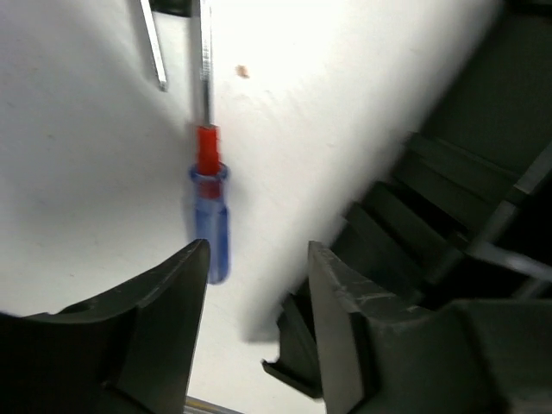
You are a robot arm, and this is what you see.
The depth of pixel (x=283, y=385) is 36 centimetres.
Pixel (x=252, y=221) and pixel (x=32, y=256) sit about 12 centimetres from each other.
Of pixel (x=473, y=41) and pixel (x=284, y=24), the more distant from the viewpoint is pixel (x=473, y=41).
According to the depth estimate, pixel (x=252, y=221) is 22 centimetres from the camera.
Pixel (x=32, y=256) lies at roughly 18 centimetres from the camera.
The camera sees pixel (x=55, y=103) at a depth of 14 centimetres.
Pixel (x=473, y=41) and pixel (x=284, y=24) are 12 centimetres apart.
